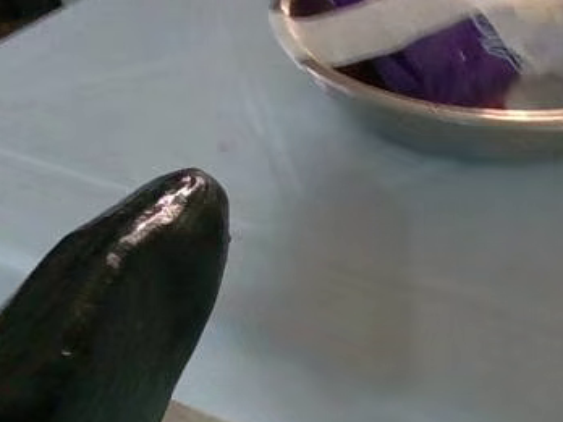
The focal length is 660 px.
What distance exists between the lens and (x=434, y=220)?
0.191m

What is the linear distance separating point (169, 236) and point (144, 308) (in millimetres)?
10

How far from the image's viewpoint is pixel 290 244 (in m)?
0.187

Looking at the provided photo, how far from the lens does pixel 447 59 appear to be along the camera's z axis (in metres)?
0.193

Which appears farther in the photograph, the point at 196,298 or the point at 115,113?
the point at 115,113

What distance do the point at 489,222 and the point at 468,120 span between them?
31mm

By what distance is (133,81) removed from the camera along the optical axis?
26.7 centimetres

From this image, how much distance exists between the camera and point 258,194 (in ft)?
0.678

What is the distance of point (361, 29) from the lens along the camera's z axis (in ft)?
0.680

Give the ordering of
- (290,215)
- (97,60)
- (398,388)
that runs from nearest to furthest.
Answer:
(398,388)
(290,215)
(97,60)

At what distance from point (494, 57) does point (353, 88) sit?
0.046 m

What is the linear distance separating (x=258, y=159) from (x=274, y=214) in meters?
0.030

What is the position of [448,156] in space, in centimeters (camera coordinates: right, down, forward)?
(5.6, -1.8, 21.1)

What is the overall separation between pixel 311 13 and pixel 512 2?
0.242 feet

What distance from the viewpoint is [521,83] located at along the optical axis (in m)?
0.194

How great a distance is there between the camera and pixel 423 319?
162mm

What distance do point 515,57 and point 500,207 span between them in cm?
4.7

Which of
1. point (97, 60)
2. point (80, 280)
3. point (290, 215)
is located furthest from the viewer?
point (97, 60)

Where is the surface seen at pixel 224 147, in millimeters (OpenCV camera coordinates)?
(-19, -22, 228)

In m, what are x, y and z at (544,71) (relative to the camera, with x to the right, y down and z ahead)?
(0.082, -0.044, 0.194)

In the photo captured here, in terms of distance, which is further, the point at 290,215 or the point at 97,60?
the point at 97,60

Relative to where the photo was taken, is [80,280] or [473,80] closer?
[80,280]

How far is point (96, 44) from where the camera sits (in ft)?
0.967
